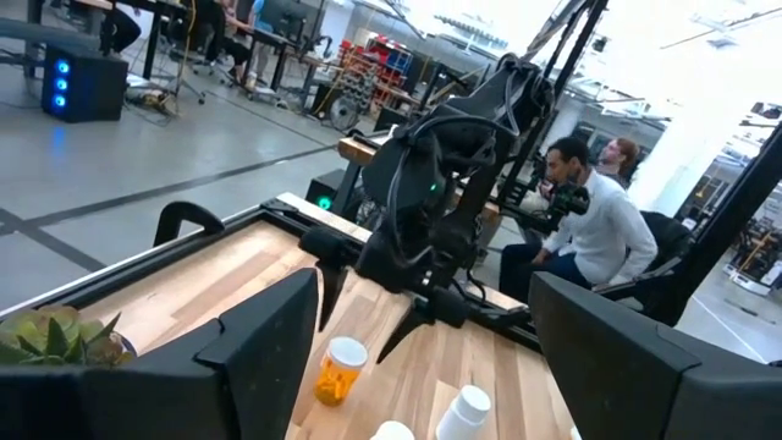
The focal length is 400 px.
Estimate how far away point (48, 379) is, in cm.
3.5
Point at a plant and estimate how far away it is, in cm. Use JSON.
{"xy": [47, 337], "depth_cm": 26.8}
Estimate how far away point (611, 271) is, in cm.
191.2
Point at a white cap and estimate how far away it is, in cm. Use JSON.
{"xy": [473, 402], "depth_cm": 44.2}
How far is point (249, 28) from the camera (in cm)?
465.5
